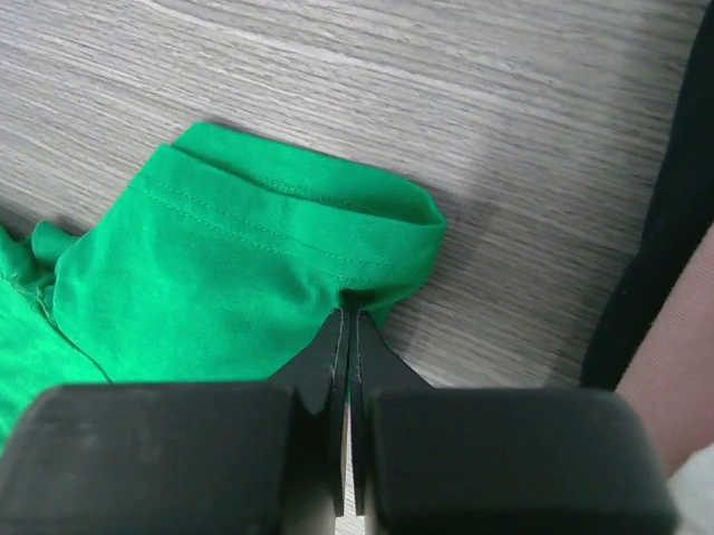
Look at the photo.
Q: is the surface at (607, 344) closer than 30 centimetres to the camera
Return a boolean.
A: true
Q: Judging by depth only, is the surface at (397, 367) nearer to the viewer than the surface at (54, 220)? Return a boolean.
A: true
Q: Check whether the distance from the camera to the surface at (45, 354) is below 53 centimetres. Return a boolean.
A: true
